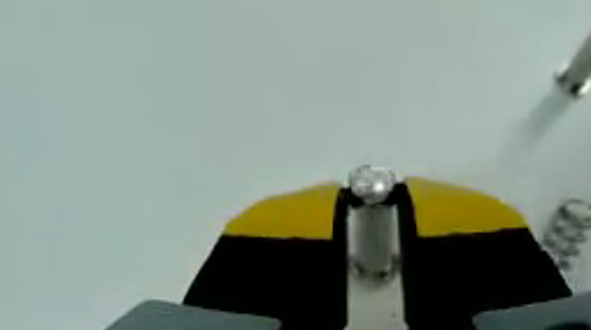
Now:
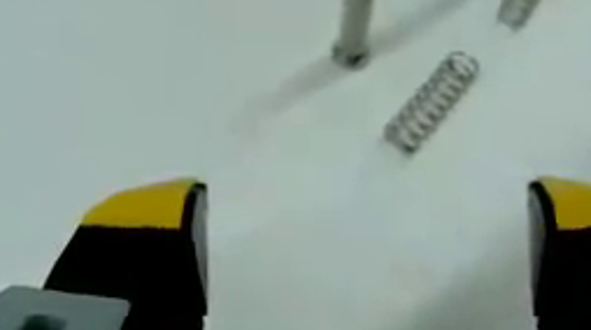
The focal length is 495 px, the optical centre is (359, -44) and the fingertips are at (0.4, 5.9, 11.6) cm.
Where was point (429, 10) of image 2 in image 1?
[523, 131]
